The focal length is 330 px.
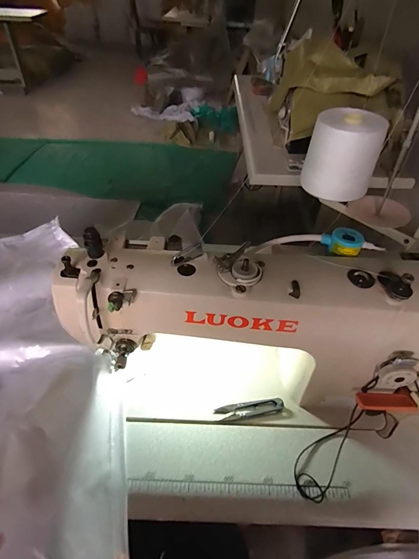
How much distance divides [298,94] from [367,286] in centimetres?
88.7

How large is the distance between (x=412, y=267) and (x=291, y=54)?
45.41 inches

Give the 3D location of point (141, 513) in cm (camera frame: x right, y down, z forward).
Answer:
(-8.5, 29.1, 40.8)

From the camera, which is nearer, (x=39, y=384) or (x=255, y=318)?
(x=255, y=318)

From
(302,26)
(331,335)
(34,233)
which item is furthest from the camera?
(302,26)

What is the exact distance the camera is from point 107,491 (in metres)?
0.405

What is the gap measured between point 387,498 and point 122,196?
7.785 ft

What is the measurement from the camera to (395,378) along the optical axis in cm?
38.9

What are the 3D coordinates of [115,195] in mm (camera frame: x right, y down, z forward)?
(-690, -619, 2411)

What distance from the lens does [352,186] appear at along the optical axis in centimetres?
71.8

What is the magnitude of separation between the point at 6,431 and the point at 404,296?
0.490m

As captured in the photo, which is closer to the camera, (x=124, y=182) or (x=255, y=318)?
(x=255, y=318)

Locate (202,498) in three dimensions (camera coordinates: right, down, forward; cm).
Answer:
(-0.9, 27.4, 40.9)

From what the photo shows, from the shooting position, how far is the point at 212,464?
436 mm

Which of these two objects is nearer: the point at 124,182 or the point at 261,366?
the point at 261,366

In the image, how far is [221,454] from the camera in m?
0.445

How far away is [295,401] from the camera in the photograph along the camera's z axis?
0.503 m

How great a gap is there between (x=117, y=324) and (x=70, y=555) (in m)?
0.252

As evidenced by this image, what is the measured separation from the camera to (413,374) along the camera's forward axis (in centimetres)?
38.4

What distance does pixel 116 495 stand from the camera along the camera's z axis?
1.327 ft

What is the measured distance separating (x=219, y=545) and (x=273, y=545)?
1.434 feet

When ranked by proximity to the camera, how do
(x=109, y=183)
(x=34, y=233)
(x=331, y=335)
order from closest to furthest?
1. (x=331, y=335)
2. (x=34, y=233)
3. (x=109, y=183)

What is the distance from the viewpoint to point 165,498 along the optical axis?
0.409 meters
